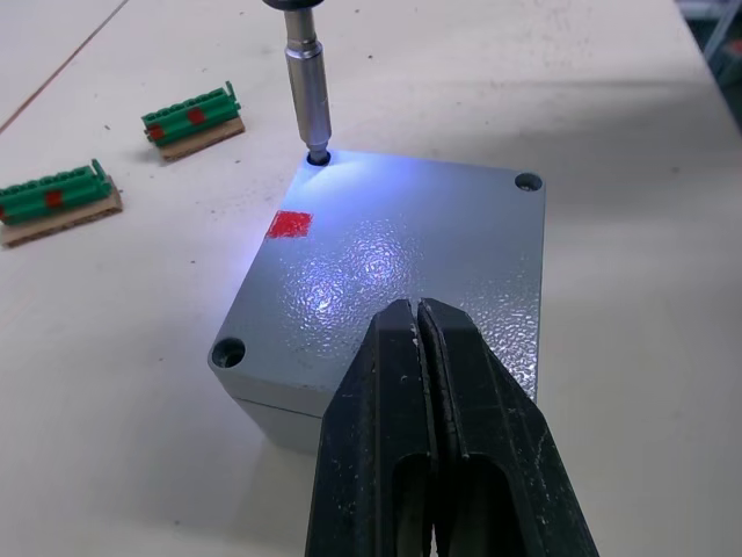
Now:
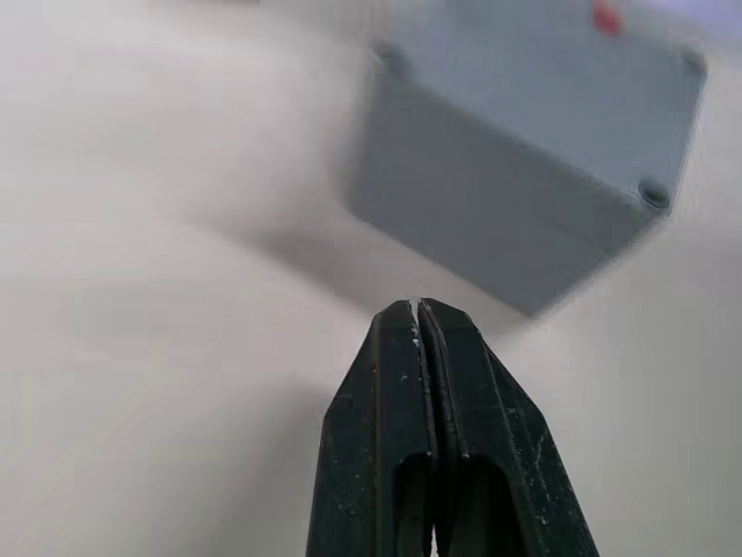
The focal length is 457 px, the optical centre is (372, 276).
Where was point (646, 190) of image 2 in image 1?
hidden
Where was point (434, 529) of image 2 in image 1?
on the gripper
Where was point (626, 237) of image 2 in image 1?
hidden
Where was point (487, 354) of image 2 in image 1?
on the gripper
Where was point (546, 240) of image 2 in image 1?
hidden
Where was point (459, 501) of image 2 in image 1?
on the gripper
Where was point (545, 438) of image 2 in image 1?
on the gripper
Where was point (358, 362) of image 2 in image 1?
on the gripper
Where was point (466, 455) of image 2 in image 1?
on the gripper
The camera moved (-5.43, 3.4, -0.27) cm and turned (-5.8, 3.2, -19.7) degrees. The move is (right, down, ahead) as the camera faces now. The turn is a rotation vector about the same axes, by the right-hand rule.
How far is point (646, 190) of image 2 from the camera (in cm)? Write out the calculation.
Match in image 1: hidden, so can't triangulate
Depth by eye ≈ 10.3 cm
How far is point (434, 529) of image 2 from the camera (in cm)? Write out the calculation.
Match in image 1: it moves with the camera, so can't triangulate
Depth by eye ≈ 6.3 cm
